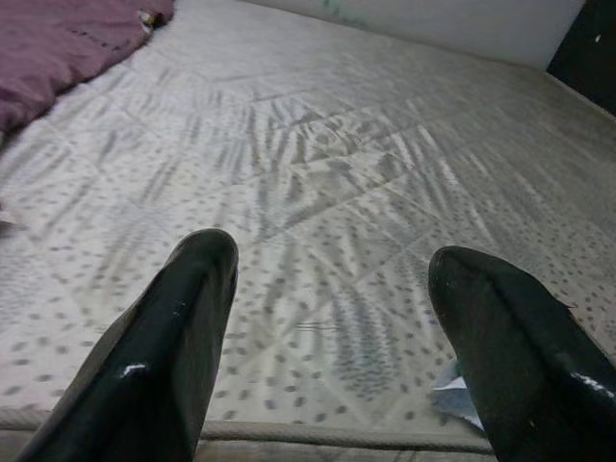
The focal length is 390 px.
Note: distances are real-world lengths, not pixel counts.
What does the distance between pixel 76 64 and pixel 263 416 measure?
1.971 feet

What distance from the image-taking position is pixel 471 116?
0.857 meters

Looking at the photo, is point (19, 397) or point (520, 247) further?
point (520, 247)

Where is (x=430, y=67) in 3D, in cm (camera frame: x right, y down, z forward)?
(34.2, -46.2, 110.5)

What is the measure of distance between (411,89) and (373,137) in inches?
13.10

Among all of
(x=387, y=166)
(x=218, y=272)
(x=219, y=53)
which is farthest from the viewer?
(x=219, y=53)

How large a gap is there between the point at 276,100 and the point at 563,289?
0.520m

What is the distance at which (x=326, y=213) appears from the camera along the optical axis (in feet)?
1.525

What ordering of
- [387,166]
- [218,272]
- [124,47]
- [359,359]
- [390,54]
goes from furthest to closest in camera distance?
[390,54], [124,47], [387,166], [359,359], [218,272]

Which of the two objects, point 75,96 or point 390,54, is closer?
point 75,96

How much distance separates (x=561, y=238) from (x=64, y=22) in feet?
2.939

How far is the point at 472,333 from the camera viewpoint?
0.272ft

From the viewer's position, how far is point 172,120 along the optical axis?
0.560 meters

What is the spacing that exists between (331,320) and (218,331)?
262 mm

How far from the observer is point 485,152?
720mm

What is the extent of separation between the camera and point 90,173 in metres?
0.434

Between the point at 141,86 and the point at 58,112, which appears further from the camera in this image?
the point at 141,86

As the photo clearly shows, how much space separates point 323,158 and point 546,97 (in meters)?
0.927

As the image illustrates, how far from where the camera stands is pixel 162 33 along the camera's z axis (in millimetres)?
841

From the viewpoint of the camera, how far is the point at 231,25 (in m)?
0.992

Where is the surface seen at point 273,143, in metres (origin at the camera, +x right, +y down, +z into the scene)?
(-0.053, -0.126, 0.569)

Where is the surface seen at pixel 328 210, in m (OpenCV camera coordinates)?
(0.022, -0.024, 0.471)

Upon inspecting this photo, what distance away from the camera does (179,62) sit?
73.9 cm
